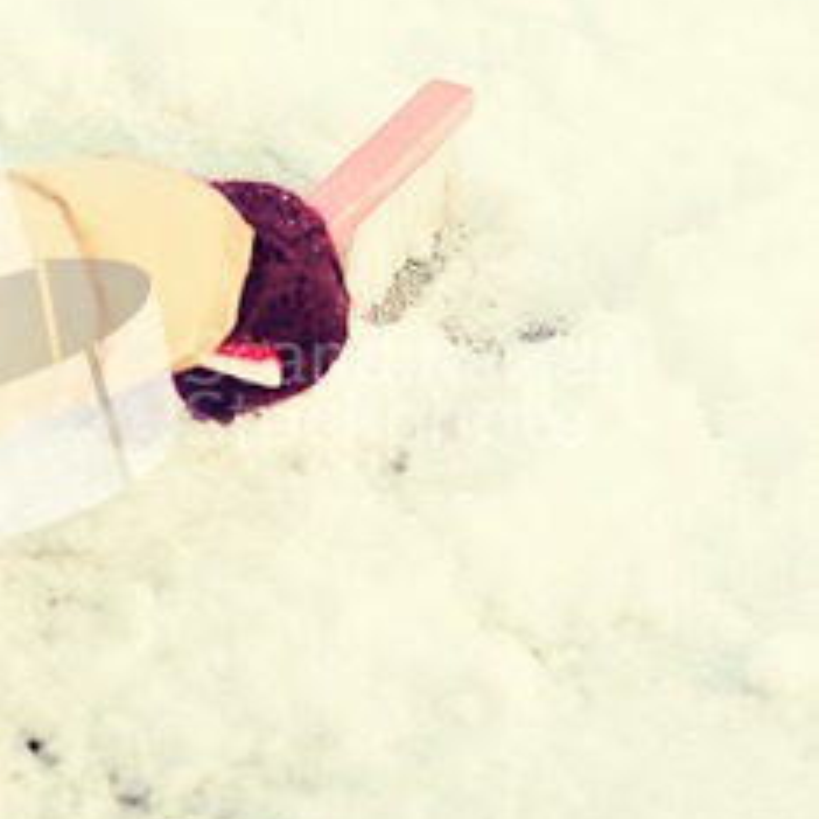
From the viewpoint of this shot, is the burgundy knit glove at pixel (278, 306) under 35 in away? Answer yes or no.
no
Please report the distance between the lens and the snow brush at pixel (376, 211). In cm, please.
roughly 151.4 cm
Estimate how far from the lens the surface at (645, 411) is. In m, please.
roughly 1.491 m
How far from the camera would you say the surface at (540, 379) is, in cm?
roughly 149.6 cm
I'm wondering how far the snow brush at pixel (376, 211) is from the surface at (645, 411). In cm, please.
roughly 18.4 cm
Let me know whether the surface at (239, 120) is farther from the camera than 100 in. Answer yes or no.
no
